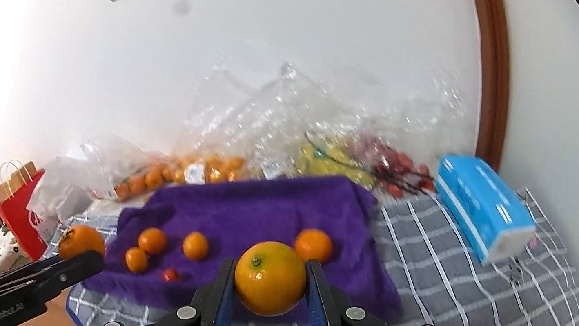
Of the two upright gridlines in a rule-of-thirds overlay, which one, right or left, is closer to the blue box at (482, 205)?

right

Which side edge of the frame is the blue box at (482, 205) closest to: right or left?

right

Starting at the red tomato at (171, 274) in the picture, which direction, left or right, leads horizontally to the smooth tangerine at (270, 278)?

right

